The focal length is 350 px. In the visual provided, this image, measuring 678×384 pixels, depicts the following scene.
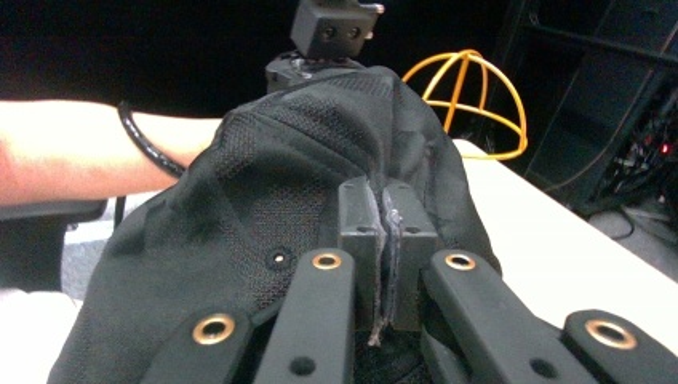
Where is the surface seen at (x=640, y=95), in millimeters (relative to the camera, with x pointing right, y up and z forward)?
(1070, 345, 1217)

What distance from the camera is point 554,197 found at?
1649mm

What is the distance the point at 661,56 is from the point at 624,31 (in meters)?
0.352

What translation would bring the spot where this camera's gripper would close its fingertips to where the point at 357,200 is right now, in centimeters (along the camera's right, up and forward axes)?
(-0.3, 0.6, -1.3)

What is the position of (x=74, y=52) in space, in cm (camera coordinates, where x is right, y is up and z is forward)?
(-71.4, 38.3, 93.4)

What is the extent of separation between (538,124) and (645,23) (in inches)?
18.58

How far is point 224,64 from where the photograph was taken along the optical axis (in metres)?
1.114

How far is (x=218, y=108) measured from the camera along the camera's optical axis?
118.9 centimetres

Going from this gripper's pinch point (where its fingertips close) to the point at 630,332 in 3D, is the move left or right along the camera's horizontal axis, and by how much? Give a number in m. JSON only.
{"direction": "right", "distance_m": 0.039}

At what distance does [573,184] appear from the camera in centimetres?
155.5

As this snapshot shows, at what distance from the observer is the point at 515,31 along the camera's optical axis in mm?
1366

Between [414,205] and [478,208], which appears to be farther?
[478,208]

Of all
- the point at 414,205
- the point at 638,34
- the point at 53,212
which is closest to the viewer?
the point at 414,205

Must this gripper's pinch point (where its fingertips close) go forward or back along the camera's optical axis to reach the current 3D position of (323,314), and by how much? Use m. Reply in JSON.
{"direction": "back", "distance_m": 0.053}

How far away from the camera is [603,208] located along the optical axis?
1678mm

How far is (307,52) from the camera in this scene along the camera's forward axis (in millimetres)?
213

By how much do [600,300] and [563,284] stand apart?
43 mm

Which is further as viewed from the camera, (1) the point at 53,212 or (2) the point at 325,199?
(1) the point at 53,212

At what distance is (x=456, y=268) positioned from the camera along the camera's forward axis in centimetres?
7.2

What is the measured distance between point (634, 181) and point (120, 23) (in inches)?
86.75

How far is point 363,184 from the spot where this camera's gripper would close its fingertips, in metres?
0.012

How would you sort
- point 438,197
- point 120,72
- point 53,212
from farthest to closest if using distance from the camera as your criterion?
point 120,72
point 53,212
point 438,197

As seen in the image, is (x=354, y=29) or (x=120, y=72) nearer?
(x=354, y=29)

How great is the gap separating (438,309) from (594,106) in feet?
5.435

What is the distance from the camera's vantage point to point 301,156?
12.2cm

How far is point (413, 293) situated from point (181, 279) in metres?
0.084

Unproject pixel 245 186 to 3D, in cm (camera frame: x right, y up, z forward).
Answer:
(-3.3, 0.2, 12.4)
